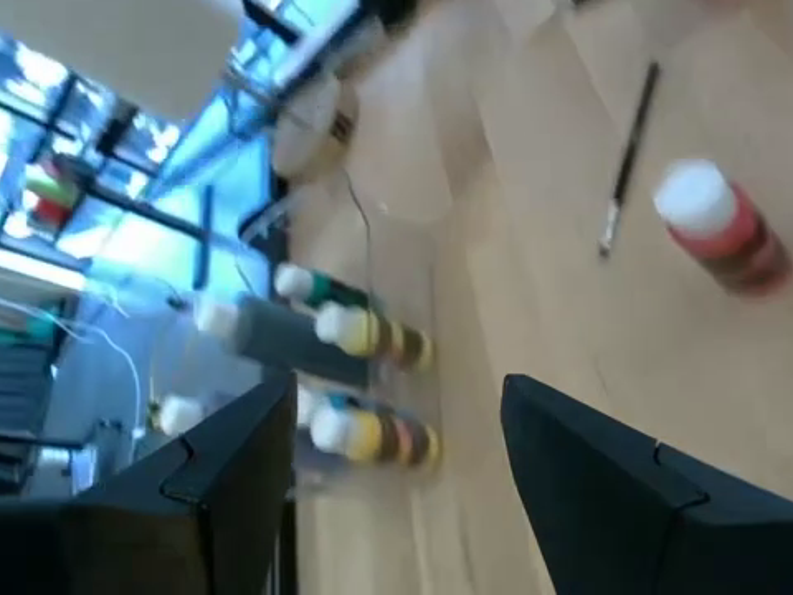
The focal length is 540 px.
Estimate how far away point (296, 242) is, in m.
0.67
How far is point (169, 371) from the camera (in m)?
2.92
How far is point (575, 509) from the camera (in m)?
0.08
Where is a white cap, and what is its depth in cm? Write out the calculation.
Position in the image: (694, 195)
Edges: (681, 231), (716, 165)
Span in pixels = sqrt((716 - 681)^2 + (231 - 165)^2) = 75 px
True span: about 3.0 cm
Distance = focal length * true span / span in pixels = 540 * 3.0 / 75 = 21.6 cm
